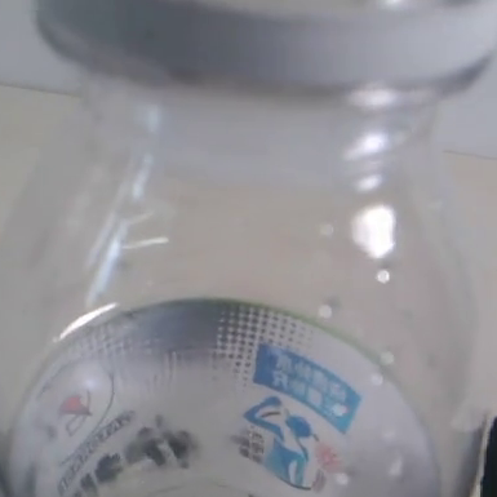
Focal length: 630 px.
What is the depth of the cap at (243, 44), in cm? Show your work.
True size ≈ 31.1 cm
Endpoints: (50, 44), (495, 44)
Size in pixels = 495 − 50 = 445 px
Distance = focal length × true size / size in pixels = 630 × 31.1 / 445 = 44.0 cm
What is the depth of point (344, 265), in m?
0.361
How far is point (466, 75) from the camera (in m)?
0.443
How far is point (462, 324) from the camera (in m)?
0.337
